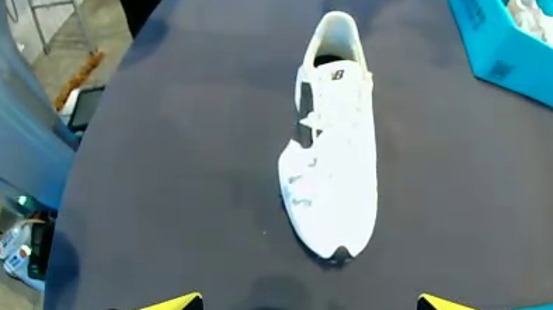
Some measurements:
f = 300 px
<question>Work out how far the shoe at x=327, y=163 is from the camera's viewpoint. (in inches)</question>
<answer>12 inches</answer>
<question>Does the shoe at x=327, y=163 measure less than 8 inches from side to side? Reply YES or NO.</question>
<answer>YES</answer>
